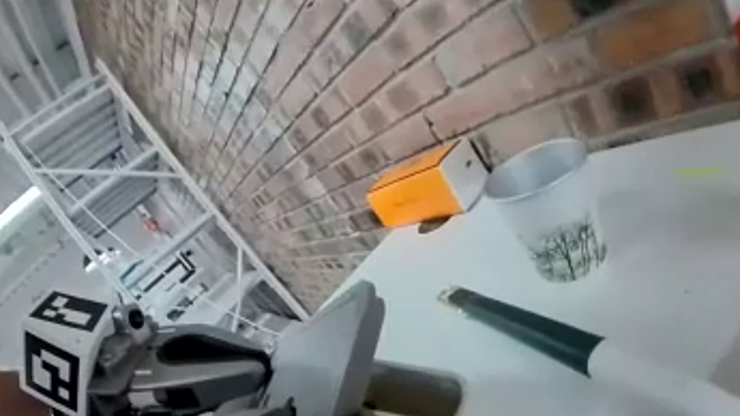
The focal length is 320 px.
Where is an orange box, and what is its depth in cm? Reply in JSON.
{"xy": [423, 194], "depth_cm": 42.9}
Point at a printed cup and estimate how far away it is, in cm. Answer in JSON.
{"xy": [558, 215], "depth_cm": 17.3}
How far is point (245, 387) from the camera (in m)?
0.22
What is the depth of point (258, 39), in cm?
56.9
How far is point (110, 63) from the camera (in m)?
1.31
